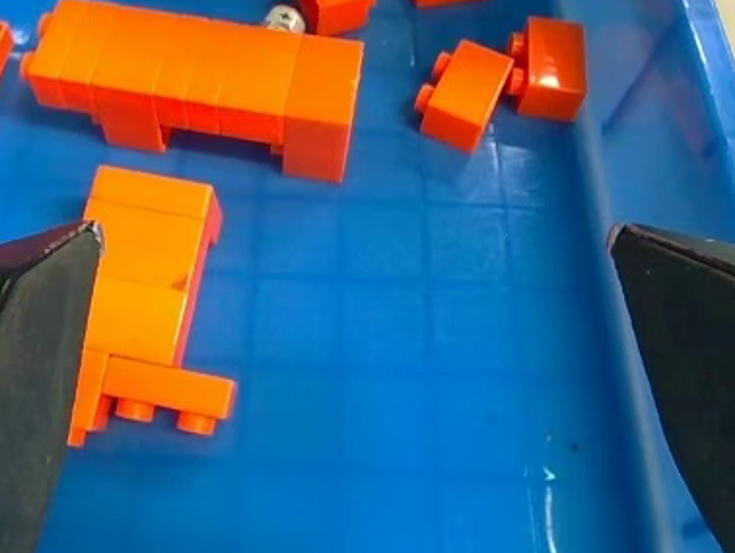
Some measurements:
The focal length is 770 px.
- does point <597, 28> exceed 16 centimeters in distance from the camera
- yes
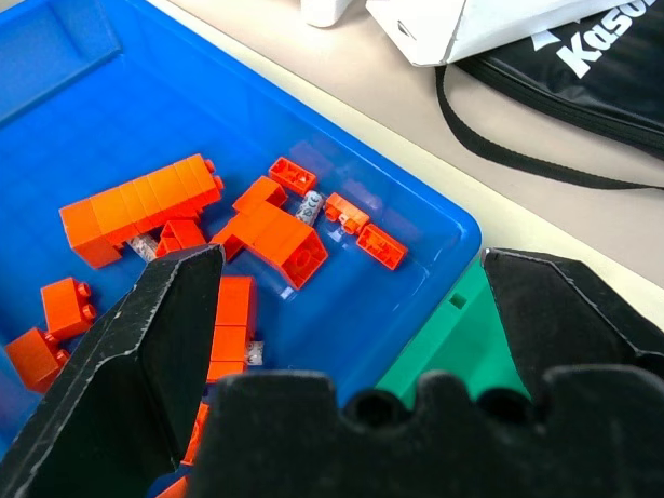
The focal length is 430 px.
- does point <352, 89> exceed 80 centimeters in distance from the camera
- no
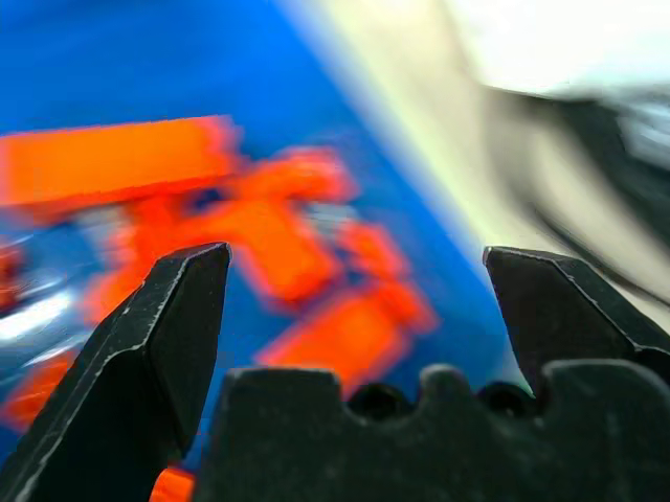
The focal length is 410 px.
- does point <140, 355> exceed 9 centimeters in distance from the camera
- no
